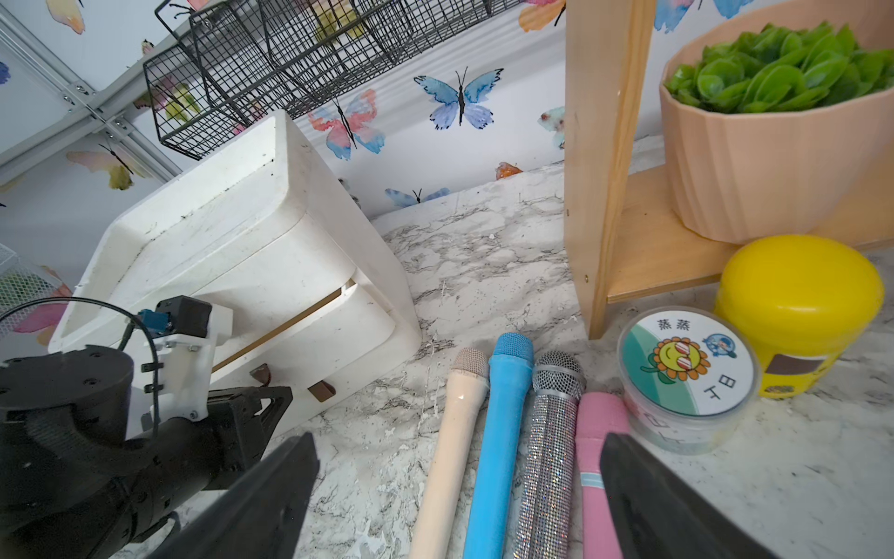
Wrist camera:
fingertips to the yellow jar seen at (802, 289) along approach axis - 0.110 meters
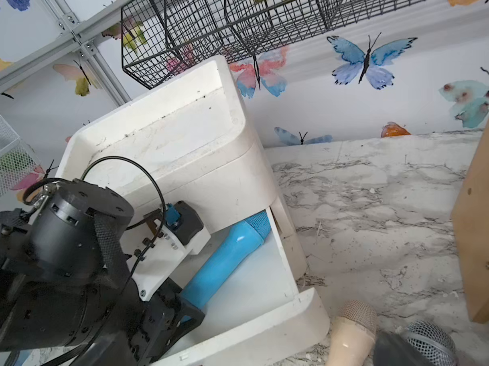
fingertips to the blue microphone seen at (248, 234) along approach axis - 0.212 meters
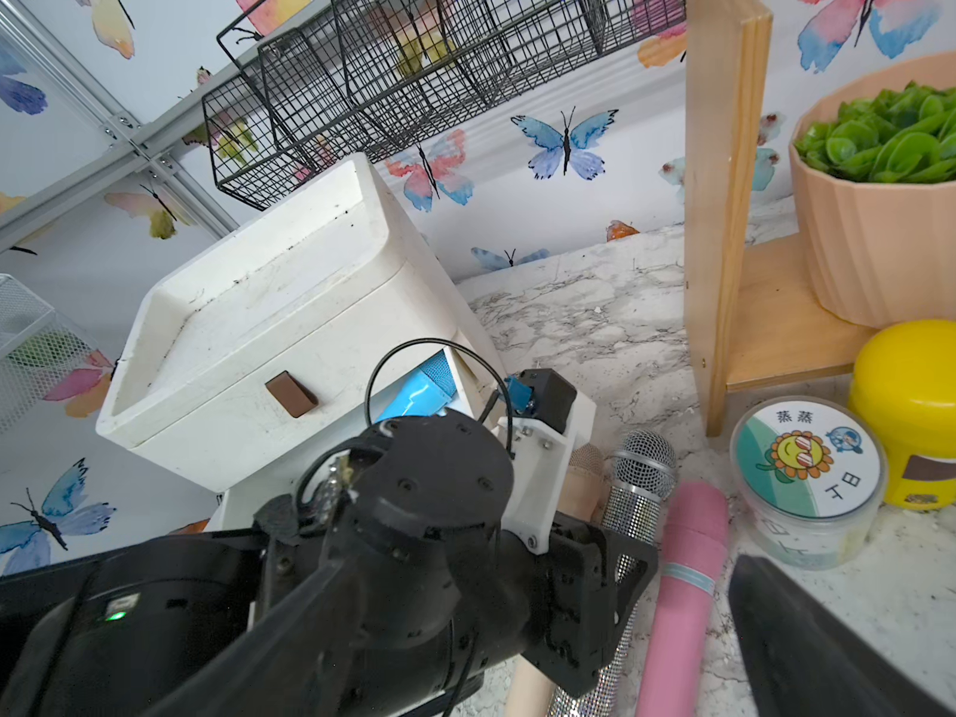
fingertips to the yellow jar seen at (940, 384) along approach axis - 0.130 meters
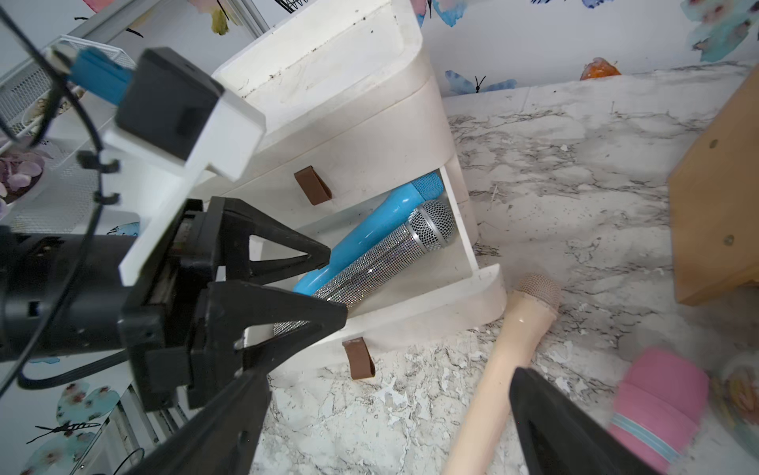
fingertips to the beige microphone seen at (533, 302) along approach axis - 0.147 meters
